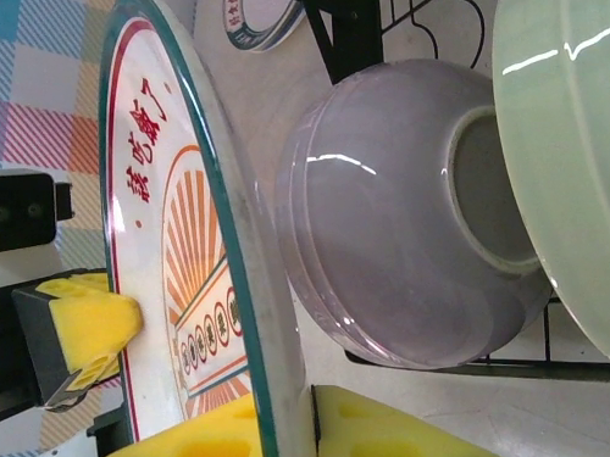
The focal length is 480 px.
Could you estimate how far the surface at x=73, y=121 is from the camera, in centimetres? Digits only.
73.3
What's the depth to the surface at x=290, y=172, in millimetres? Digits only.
214
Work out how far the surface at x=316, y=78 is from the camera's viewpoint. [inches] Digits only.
19.2
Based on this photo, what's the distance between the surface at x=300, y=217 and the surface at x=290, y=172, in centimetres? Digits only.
2.3
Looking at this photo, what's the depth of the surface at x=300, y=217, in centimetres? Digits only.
20.4
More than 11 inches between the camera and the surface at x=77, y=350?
No
